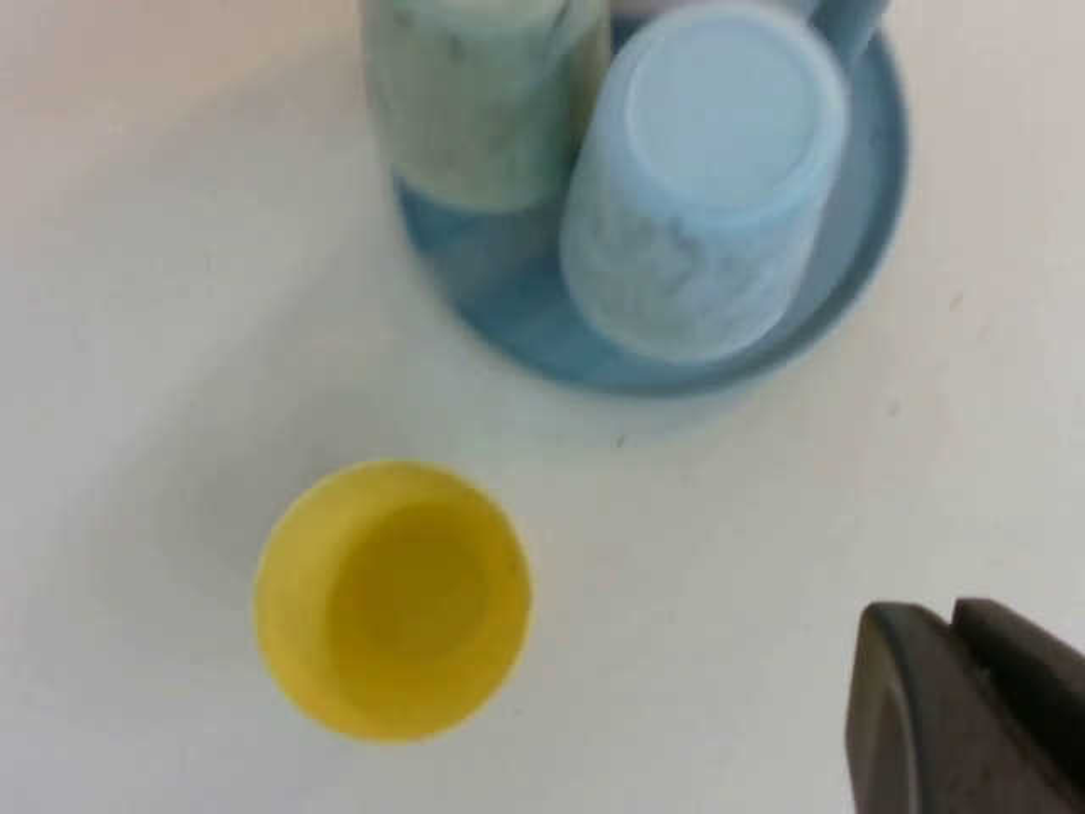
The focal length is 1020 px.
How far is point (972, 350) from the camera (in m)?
0.395
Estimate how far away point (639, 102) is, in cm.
25.9
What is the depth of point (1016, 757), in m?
0.080
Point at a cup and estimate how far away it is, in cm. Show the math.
Position in the image: (709, 161)
Edges: (591, 125), (827, 198)
Apparent size = sqrt((827 - 591)^2 + (198 - 125)^2) = 247 px
Actual size: about 6.6 cm
Depth = focal length * actual size / apparent size = 1020 * 6.6 / 247 = 27.3 cm
